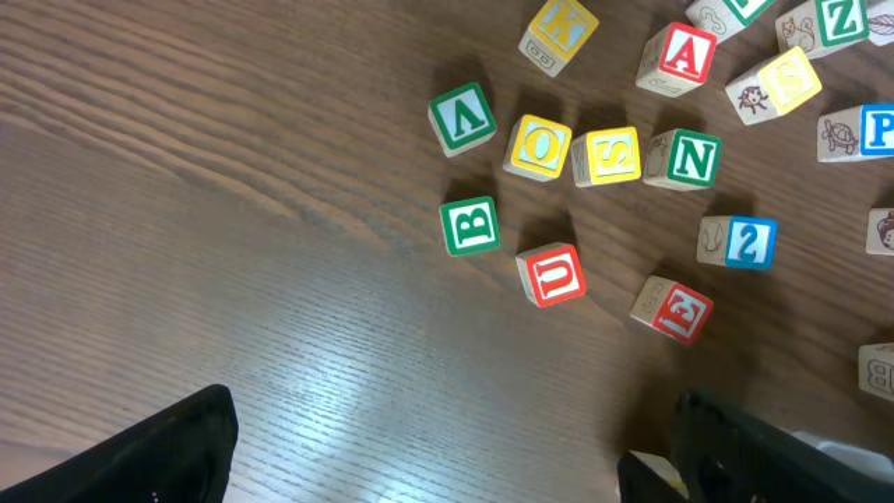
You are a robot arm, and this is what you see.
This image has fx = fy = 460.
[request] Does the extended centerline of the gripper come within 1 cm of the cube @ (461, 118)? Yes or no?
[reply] no
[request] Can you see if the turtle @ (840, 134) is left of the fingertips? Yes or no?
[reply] no
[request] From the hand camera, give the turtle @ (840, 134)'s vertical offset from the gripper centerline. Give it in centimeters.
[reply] Roughly 1.5 cm up.
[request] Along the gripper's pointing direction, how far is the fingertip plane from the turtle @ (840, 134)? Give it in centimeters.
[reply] That'd be 21.3 cm.
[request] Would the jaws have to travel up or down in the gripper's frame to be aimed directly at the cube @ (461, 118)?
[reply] It's up.
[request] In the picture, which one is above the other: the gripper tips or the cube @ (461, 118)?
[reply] The cube @ (461, 118) appears above the gripper tips in the picture.
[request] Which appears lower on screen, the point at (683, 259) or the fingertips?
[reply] In the image, the fingertips appear lower than the point at (683, 259).
